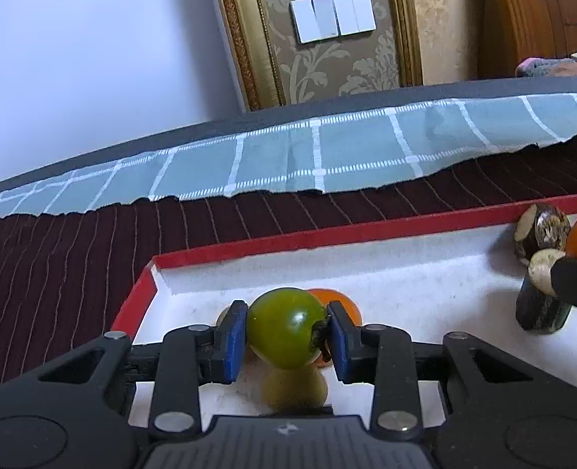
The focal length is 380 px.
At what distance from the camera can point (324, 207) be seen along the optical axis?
1.010 feet

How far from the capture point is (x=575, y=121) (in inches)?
13.69

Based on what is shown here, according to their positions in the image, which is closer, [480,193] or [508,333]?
[508,333]

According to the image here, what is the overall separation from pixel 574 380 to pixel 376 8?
0.777m

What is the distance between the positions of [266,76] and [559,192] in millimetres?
586

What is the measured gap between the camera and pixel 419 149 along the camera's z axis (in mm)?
364

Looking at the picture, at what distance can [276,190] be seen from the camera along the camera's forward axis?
1.164 ft

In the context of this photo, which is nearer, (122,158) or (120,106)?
(122,158)

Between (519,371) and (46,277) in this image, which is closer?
(519,371)

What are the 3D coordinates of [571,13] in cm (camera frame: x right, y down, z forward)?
(83.0, -63.1, 73.5)

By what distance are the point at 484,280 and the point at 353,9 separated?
669 millimetres

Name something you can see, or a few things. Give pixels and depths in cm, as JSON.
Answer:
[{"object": "red-rimmed white tray", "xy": [341, 234], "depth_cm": 23.0}, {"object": "small yellowish fruit", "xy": [295, 389], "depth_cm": 15.9}, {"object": "green tomato", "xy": [287, 326], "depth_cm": 13.6}]

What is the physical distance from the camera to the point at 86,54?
0.666m

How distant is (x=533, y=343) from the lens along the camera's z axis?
17.0 centimetres

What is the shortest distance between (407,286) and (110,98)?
76.4 cm

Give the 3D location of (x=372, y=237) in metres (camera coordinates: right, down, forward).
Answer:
(0.051, 0.002, 0.229)

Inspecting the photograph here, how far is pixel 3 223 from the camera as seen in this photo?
16.66 inches

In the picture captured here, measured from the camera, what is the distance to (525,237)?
7.71 inches
